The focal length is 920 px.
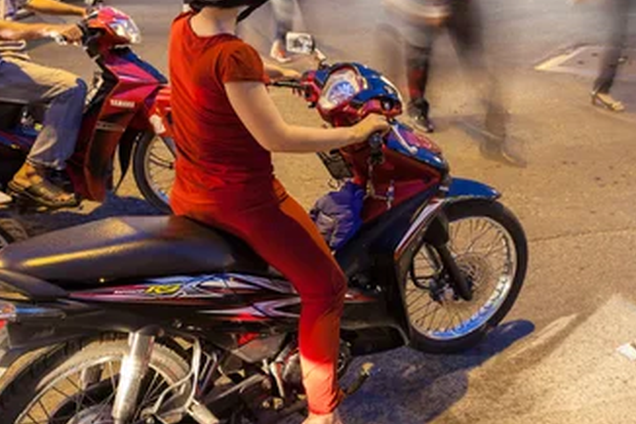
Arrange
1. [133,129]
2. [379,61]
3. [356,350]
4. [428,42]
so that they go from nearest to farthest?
1. [356,350]
2. [133,129]
3. [428,42]
4. [379,61]

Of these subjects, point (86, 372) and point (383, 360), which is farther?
point (383, 360)

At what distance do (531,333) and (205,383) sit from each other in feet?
6.18

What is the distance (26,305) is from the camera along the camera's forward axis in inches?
106

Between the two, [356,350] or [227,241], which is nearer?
[227,241]

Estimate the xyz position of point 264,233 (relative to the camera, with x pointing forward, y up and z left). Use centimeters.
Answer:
(294, -7, 17)

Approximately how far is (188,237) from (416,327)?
156 cm

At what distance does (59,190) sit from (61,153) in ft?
0.67

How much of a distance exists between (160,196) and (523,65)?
205 inches

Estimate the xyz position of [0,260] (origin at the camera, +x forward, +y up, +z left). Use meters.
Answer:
(2.72, -0.14, 0.90)

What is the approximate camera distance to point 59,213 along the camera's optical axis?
19.3 ft

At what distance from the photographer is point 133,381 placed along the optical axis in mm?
2882

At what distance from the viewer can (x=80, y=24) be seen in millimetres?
5131

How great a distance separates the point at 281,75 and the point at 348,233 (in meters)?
0.70

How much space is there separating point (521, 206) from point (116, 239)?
362 centimetres

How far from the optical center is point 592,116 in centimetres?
790

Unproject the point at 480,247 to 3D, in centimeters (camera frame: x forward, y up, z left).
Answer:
(413, -16, -74)

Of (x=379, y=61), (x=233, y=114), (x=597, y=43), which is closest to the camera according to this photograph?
(x=233, y=114)

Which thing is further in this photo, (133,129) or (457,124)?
(457,124)

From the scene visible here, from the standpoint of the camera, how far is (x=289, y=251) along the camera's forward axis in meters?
2.97

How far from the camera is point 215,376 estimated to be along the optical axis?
3115mm

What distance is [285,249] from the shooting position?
117 inches

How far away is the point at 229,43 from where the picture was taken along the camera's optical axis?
271 cm
